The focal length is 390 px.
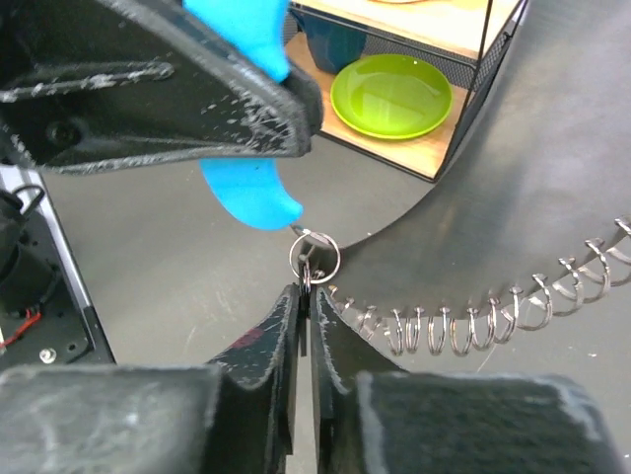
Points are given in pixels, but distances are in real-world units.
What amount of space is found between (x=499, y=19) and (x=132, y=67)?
1.146ft

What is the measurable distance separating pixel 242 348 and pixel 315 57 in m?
0.51

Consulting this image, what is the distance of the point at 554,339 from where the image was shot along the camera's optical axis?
0.36 meters

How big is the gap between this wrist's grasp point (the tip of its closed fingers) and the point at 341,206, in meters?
0.30

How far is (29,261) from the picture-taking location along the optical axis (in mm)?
365

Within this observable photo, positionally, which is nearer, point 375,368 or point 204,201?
point 375,368

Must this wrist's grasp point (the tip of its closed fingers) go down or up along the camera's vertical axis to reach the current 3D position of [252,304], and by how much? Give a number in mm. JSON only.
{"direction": "down", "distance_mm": 45}

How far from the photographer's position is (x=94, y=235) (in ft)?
1.44

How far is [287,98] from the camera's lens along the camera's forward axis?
91 mm

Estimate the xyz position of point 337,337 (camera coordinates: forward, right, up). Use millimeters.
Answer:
(95, 5, -24)

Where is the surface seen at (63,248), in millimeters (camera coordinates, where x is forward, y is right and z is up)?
(429, -283, -9)

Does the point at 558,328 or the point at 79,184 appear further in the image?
the point at 79,184

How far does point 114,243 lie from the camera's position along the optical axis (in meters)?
0.43

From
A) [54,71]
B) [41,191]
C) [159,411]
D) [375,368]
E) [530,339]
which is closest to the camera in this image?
[159,411]

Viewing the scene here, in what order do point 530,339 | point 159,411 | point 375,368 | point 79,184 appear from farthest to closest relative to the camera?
1. point 79,184
2. point 530,339
3. point 375,368
4. point 159,411

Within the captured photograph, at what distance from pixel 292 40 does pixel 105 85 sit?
0.54 m

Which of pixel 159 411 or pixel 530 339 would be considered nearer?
pixel 159 411

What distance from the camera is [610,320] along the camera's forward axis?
0.37m

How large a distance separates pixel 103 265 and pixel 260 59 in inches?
15.91

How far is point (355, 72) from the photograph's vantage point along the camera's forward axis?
0.50 m

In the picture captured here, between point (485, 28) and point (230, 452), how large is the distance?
0.34 meters

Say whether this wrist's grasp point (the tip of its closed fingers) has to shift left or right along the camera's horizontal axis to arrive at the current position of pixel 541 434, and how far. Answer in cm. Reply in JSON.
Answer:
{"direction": "right", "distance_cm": 2.2}

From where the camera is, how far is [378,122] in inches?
18.47

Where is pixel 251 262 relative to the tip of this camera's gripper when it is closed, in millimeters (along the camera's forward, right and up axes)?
(265, -64, -3)

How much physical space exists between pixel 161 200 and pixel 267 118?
15.94 inches

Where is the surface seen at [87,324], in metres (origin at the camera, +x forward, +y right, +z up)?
(0.387, -0.231, -0.085)

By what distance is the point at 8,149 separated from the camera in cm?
10.5
